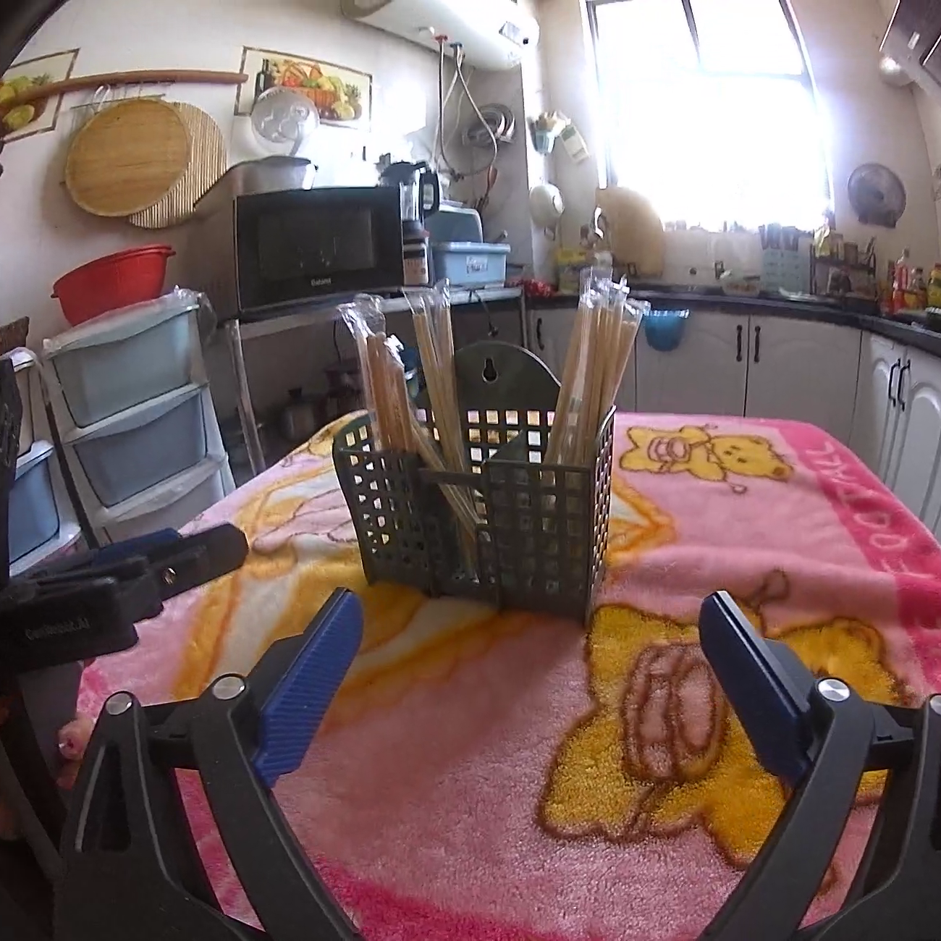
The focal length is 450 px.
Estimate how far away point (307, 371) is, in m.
1.242
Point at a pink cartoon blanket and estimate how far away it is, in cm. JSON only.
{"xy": [504, 776], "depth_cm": 17.2}
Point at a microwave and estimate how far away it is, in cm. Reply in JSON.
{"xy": [271, 252], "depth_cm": 71.8}
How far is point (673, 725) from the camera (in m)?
0.189
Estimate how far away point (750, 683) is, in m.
0.079
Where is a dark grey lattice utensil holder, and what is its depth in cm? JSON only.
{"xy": [541, 543], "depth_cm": 25.6}
